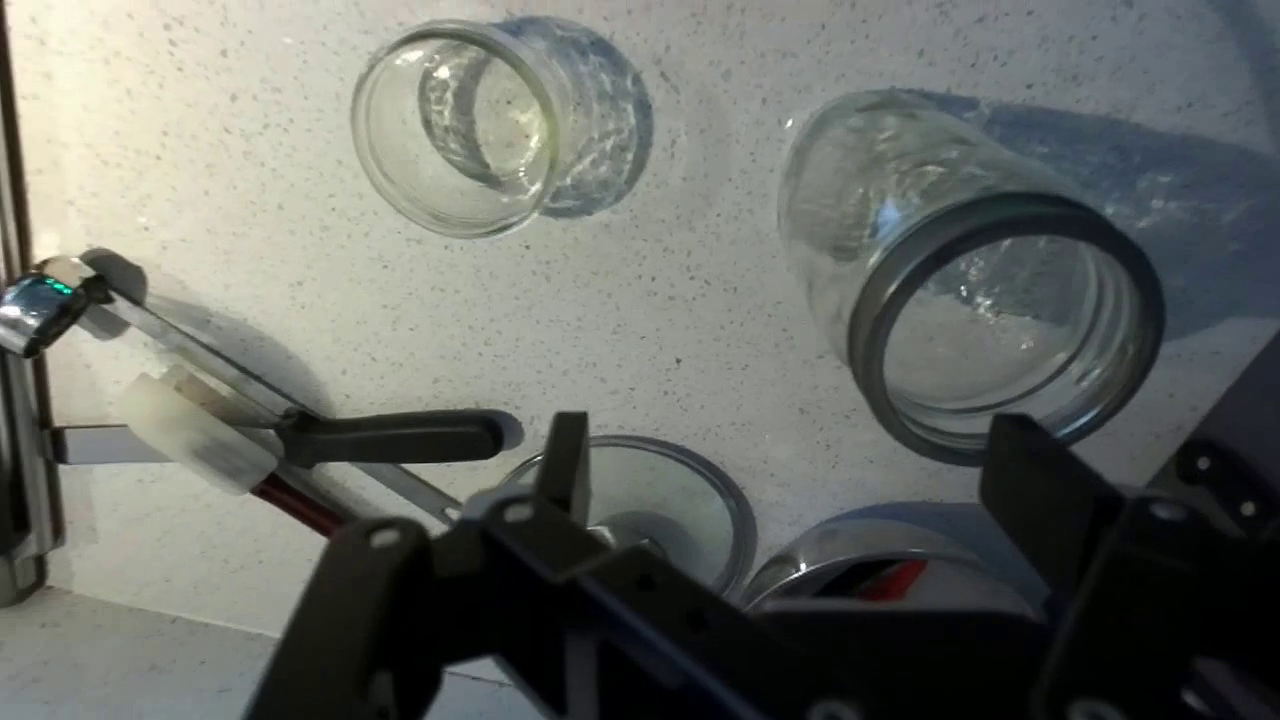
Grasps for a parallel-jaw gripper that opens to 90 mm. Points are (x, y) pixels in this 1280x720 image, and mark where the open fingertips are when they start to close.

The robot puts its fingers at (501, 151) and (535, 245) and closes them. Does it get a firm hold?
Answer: Yes

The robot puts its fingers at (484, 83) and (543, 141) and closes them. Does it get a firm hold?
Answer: No

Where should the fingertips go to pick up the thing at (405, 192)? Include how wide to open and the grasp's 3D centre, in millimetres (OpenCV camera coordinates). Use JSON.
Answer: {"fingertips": [[482, 181], [535, 234]], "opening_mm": 34, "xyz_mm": [-63, -72, 340]}

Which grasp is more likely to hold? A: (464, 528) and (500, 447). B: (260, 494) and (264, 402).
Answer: B

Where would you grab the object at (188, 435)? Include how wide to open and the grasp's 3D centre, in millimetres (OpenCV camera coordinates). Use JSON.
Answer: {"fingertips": [[287, 385], [353, 473]], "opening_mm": 69, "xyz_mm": [-195, 41, 442]}

